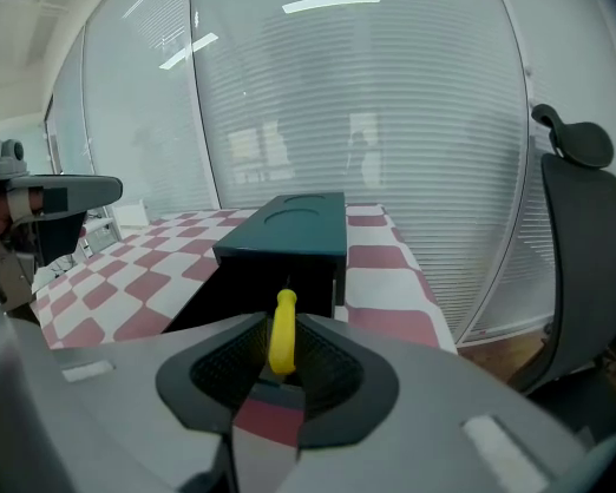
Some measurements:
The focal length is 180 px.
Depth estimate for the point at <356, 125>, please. 40.0 centimetres.
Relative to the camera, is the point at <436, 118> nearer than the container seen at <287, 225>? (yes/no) No.
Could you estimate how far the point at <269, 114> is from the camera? 41.5 centimetres.
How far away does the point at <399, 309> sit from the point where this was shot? 17.6 centimetres.
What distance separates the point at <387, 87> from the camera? 33.5 centimetres.
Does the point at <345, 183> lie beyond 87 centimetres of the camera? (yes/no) No.
